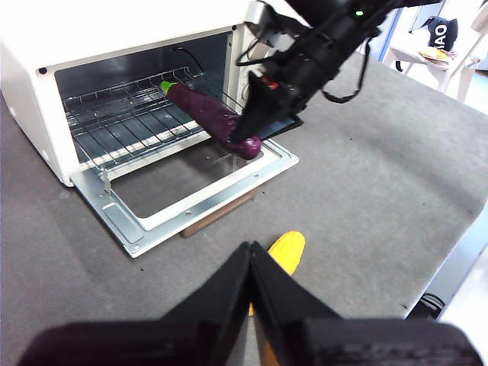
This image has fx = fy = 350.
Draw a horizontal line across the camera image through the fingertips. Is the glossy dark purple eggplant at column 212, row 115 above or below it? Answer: Above.
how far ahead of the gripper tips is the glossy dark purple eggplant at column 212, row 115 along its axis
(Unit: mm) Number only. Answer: 343
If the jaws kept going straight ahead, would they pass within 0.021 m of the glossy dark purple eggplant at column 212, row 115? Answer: No.
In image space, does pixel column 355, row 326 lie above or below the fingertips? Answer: Below.
